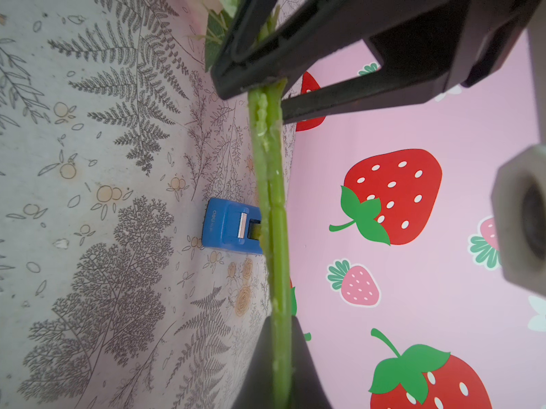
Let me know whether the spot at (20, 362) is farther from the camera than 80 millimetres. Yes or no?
yes

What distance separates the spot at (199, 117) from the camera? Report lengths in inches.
The spot at (199, 117) sits about 9.6 inches away.

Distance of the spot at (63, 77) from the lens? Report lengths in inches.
5.6 inches.

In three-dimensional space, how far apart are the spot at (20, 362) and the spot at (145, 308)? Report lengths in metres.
Approximately 0.073 metres.

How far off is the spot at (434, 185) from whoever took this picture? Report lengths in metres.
Close to 0.405 metres.

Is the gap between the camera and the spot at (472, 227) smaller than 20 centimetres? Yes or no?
no

